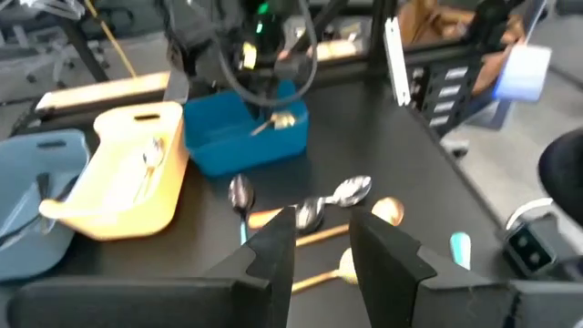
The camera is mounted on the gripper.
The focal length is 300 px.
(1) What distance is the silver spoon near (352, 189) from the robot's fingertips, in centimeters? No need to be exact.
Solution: approx. 30 centimeters
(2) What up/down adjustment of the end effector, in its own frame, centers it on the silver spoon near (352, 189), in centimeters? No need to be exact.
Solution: down by 11 centimeters
